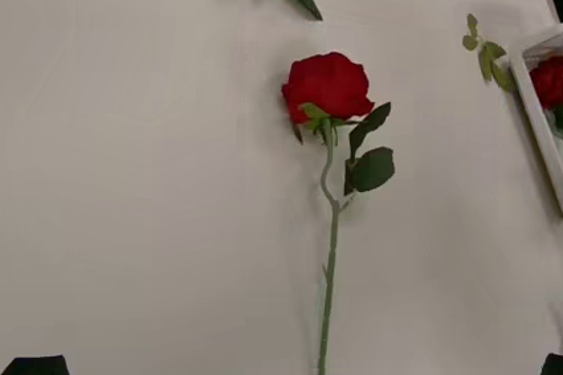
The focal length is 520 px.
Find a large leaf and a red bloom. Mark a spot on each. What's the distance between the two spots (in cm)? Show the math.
Large leaf: at (375, 118), depth ≈ 50.5 cm
Red bloom: at (338, 85), depth ≈ 48.4 cm
Difference across the image ≈ 4.8 cm
Depth difference = 50.5 - 48.4 = 2.1 cm
Distance = sqrt(difference across the image^2 + depth difference^2) = sqrt(4.8^2 + 2.1^2) = 5.2 cm
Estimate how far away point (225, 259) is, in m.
0.415
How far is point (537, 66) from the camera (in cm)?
104.9
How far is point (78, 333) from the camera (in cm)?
32.4
